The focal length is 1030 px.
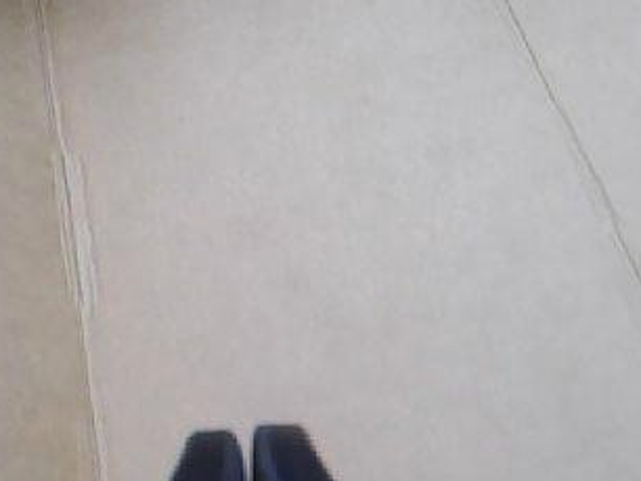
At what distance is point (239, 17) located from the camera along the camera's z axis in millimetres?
399

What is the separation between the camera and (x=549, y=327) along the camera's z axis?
0.329m

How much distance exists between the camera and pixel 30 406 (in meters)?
0.306

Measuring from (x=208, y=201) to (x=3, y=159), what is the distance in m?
0.073

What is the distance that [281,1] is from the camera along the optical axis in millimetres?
402

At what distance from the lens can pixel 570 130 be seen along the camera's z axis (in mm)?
368

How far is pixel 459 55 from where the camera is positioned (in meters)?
0.385

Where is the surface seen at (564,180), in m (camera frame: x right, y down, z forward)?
(0.081, -0.020, 0.355)

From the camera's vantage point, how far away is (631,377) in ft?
1.050

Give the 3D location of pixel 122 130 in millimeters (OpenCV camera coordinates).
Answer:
(-72, -40, 374)

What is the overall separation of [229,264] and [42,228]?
6.6 centimetres

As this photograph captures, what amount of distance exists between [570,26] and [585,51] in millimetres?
13

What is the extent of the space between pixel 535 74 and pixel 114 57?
0.512 ft

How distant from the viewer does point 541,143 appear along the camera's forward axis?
1.193 ft

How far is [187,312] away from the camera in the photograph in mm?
336

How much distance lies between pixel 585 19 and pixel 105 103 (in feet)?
0.587

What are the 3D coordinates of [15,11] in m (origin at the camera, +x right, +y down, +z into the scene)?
(-0.121, -0.092, 0.405)

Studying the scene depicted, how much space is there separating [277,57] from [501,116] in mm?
85
